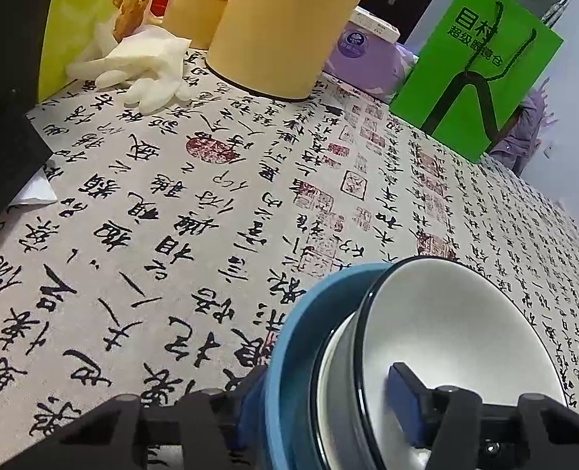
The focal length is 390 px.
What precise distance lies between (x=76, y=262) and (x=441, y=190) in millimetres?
408

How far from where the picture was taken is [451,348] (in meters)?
0.159

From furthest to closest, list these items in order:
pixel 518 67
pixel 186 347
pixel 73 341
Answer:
pixel 518 67
pixel 186 347
pixel 73 341

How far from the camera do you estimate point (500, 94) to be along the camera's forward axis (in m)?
0.543

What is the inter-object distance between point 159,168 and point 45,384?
17.5 centimetres

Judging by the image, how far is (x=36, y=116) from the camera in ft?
0.857

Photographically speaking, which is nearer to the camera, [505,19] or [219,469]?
[219,469]

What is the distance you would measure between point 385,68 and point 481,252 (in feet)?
1.201

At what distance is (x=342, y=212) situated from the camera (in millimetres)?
323

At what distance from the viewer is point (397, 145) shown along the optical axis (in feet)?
1.654

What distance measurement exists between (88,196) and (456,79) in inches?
21.83

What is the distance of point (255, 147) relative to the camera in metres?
0.346

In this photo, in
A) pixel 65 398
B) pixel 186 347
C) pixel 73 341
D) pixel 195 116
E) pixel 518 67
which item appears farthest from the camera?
pixel 518 67

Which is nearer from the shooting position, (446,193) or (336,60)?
(446,193)

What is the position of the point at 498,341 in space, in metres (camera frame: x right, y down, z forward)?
(0.093, 0.046, 0.152)

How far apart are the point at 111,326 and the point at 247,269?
91 millimetres

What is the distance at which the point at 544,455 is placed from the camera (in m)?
0.055

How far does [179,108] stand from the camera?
0.341 meters

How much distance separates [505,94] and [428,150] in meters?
0.179

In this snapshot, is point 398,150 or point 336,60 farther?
point 336,60

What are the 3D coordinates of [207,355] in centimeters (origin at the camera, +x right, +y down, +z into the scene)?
(-4.1, 5.8, 18.4)

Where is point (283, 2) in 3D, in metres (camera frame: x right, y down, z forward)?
(-0.013, -0.250, 0.368)

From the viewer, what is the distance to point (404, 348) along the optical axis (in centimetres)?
15.4
